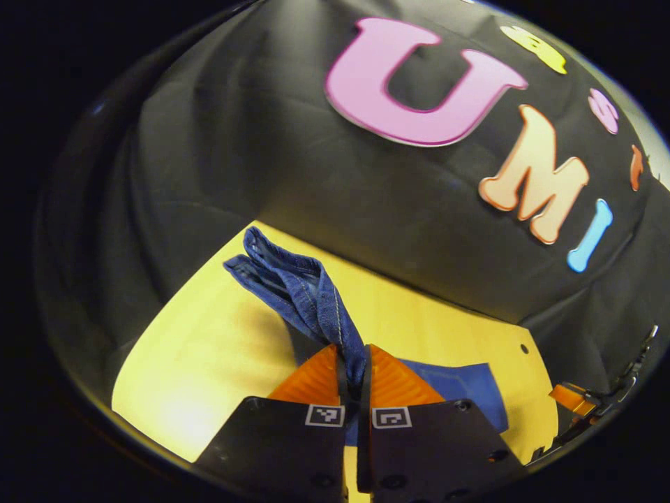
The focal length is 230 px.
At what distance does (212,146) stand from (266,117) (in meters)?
0.168

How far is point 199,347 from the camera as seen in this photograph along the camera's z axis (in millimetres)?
258

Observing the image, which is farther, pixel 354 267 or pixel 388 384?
pixel 354 267

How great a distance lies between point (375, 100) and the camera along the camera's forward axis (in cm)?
29.8

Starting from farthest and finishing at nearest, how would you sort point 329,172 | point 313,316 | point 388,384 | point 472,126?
1. point 329,172
2. point 472,126
3. point 313,316
4. point 388,384

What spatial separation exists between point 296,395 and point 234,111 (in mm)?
551

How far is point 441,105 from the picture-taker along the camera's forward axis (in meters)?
0.265

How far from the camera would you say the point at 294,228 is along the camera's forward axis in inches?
20.75

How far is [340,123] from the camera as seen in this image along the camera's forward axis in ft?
1.130

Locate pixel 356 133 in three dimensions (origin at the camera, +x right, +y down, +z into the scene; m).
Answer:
(0.032, -0.242, 0.349)

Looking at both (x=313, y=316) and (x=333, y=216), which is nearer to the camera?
(x=313, y=316)

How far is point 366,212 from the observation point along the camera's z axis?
0.446 m

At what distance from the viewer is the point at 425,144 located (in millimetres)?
323

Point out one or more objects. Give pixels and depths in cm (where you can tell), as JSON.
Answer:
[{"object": "worktop", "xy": [207, 363], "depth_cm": 24.3}, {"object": "jeans", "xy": [305, 293]}]

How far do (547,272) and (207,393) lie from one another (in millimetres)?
752

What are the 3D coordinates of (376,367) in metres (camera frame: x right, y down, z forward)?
(0.021, 0.073, 0.107)

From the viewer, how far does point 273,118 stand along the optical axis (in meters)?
0.365

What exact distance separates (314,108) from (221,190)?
31.9cm
